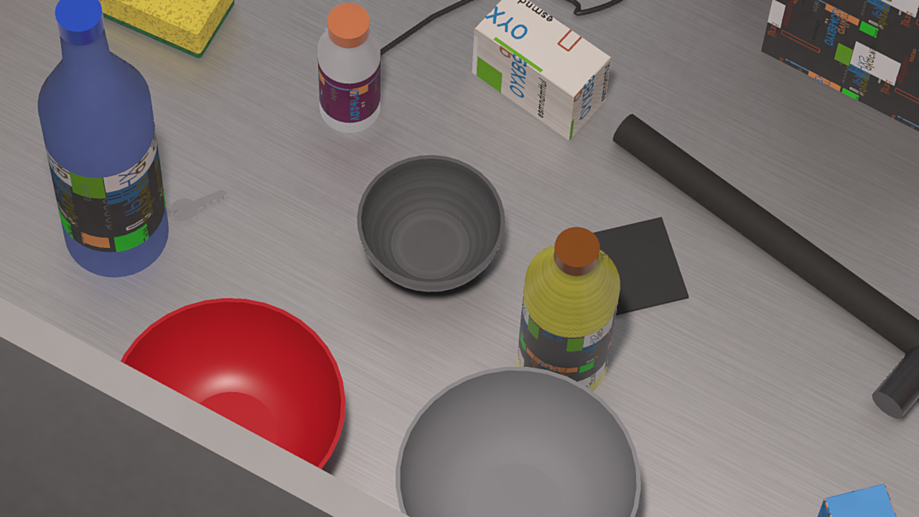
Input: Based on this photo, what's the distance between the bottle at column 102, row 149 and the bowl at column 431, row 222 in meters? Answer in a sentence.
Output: The direct distance between the bottle at column 102, row 149 and the bowl at column 431, row 222 works out to 0.29 metres.
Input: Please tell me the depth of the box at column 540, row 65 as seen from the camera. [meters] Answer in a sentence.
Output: Measured from the camera, the box at column 540, row 65 is 2.11 metres away.
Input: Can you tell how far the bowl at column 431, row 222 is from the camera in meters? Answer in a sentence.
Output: Seen from the camera, the bowl at column 431, row 222 lies at a depth of 2.12 metres.
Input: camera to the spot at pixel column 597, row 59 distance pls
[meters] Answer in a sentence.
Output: In camera coordinates, the spot at pixel column 597, row 59 has a depth of 2.12 metres.
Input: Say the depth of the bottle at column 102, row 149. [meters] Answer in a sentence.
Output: The image puts the bottle at column 102, row 149 at a depth of 1.93 metres.
